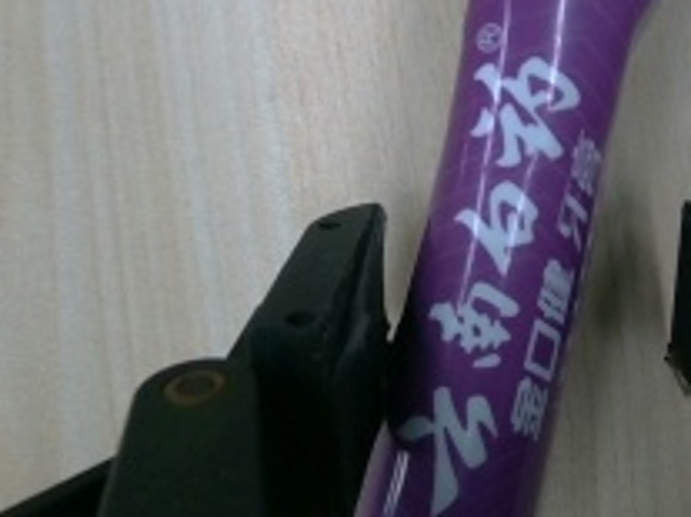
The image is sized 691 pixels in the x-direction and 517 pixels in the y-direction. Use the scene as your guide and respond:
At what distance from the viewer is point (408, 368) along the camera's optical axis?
76 mm

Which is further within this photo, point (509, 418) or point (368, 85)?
point (368, 85)

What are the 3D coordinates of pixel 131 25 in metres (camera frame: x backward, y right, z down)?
(-0.126, -0.035, -0.039)

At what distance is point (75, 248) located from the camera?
0.132 meters

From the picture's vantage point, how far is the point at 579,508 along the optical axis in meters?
0.115

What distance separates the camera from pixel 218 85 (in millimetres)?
123

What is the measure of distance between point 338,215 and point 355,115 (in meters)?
0.031

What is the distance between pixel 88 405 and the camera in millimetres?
134

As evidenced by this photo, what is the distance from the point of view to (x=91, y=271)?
0.432ft

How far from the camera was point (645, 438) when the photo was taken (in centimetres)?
11.1

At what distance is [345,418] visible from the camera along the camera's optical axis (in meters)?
0.072

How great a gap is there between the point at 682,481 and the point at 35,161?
0.119m

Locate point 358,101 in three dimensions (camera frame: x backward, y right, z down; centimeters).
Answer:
(-11.8, 0.2, -2.6)

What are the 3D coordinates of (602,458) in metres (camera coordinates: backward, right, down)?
(-0.113, 0.041, 0.032)

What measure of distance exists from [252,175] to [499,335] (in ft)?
0.208

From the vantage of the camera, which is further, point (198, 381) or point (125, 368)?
point (125, 368)

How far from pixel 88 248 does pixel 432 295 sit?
0.077 metres

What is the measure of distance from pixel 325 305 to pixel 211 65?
67 millimetres

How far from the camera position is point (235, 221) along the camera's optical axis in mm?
125

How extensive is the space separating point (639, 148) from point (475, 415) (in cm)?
5.9

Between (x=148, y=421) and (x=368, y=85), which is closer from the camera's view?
(x=148, y=421)
